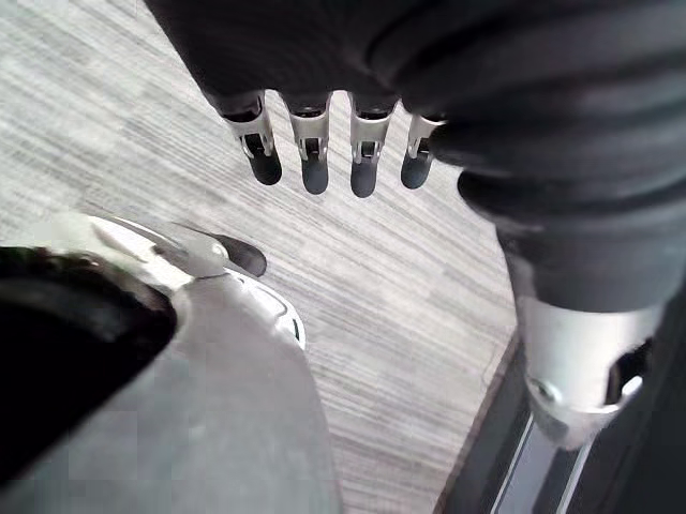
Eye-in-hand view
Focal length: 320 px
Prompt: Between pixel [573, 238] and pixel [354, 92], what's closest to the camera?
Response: pixel [573, 238]

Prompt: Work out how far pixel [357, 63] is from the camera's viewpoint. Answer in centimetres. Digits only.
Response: 7.4

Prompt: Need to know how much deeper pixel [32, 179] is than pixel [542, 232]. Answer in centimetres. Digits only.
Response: 41.4

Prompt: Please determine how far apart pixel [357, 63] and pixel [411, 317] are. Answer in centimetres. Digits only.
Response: 66.7

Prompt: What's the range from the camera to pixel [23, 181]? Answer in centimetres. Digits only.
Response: 47.4

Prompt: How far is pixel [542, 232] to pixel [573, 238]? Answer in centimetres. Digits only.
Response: 0.5

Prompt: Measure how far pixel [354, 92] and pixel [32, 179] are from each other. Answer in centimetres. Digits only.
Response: 61.2

